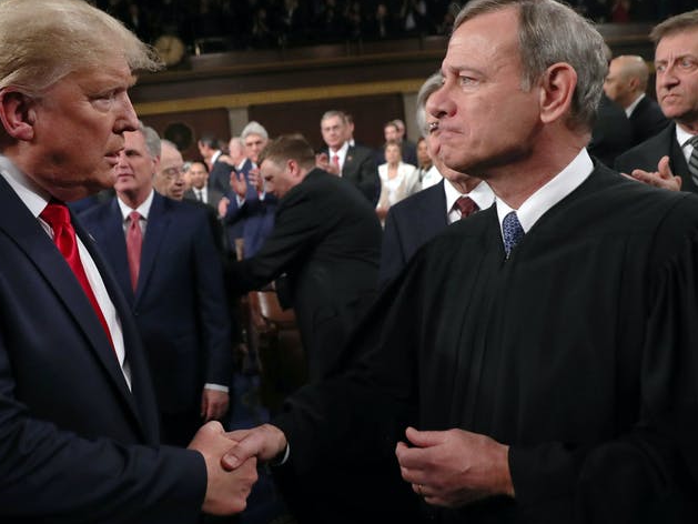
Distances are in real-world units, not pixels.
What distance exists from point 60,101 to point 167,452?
0.67m

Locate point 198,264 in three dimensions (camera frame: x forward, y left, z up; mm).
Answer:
(3605, 616, -11)

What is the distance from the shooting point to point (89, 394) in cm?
156

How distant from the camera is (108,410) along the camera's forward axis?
1.60 m

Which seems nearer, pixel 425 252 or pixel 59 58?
pixel 59 58

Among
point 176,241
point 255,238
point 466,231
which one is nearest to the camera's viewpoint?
point 466,231

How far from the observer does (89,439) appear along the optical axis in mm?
1559

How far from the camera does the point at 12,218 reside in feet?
5.10

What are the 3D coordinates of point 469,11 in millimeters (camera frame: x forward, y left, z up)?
(1989, -271, 561)

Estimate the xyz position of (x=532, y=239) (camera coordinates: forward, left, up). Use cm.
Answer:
(185, -38, 5)

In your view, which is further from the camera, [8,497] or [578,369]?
[578,369]

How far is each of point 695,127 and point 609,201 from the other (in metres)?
1.99

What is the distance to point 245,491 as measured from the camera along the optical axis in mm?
1732

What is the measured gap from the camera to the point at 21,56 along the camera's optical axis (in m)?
1.59

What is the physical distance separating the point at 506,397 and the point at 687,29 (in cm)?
245

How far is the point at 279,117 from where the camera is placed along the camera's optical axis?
1625cm

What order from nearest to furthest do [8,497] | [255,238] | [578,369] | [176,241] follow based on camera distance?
1. [8,497]
2. [578,369]
3. [176,241]
4. [255,238]

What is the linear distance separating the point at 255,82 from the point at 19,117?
14904 mm

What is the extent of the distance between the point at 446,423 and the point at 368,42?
49.0 feet

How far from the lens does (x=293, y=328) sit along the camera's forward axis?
5.16 meters

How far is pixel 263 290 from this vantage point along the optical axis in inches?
233

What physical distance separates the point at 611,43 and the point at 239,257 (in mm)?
11241
